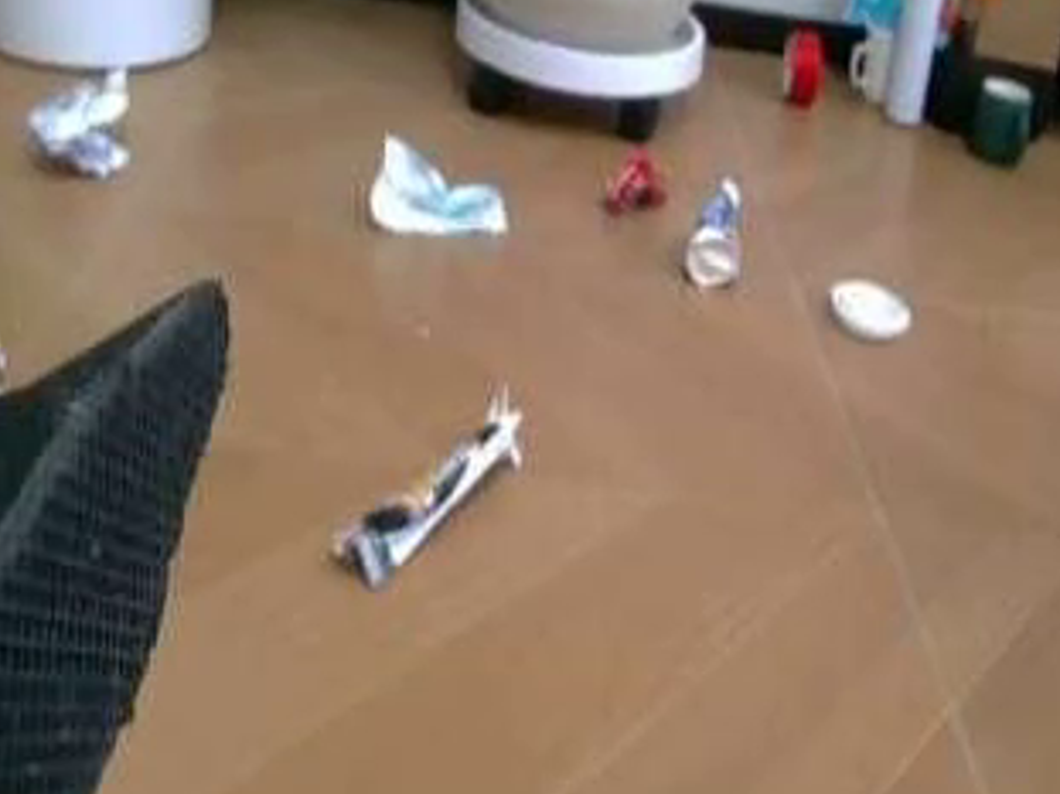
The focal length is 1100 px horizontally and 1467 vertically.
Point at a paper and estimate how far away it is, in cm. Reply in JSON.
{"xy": [414, 206], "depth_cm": 132.6}
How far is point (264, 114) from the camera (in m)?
1.552
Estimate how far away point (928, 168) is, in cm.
174.7
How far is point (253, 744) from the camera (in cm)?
71.8
